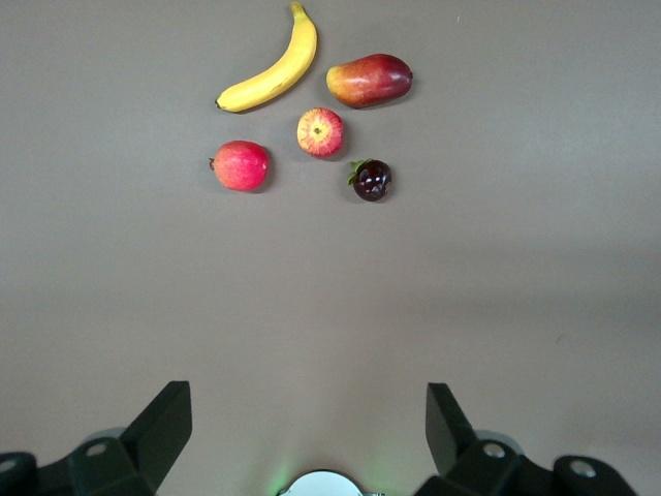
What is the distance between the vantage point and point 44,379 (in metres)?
0.731

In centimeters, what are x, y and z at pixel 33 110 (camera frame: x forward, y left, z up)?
(64.6, 48.9, 23.2)

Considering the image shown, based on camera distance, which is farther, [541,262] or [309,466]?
[309,466]

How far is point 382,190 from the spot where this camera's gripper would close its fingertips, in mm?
459

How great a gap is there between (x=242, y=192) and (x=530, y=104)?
1.524ft

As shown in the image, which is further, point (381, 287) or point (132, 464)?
point (381, 287)

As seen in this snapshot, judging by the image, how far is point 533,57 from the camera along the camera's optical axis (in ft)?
1.924

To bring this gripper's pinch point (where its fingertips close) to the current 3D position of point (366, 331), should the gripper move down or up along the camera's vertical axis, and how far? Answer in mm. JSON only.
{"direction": "down", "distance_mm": 71}

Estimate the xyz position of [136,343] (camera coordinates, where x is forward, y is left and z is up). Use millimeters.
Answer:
(708, 351, -162)

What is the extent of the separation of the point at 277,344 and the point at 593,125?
60.8cm

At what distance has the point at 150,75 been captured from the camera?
2.054 ft

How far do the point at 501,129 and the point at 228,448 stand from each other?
0.720m

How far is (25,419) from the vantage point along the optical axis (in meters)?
0.748

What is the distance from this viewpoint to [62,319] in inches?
27.89

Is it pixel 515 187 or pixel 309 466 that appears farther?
pixel 309 466

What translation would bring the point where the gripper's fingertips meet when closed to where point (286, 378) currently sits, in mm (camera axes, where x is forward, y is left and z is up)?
(537, 72, -159)

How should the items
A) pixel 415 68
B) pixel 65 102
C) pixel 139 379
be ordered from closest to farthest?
pixel 415 68 → pixel 65 102 → pixel 139 379

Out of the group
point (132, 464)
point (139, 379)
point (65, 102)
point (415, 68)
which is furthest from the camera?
point (139, 379)

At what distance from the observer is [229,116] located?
630mm

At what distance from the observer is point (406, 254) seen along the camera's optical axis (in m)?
0.650

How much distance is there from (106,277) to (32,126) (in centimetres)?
27.2

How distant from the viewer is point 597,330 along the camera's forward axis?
0.651m

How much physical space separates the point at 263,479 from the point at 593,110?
0.833m

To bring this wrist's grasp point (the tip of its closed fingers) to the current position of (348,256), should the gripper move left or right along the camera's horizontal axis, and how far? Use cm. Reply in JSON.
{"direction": "right", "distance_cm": 3.4}

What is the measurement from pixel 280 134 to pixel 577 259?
0.512 metres

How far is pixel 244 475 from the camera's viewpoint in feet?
2.430

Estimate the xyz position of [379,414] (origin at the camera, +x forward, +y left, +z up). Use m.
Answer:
(0.702, -0.080, -0.286)
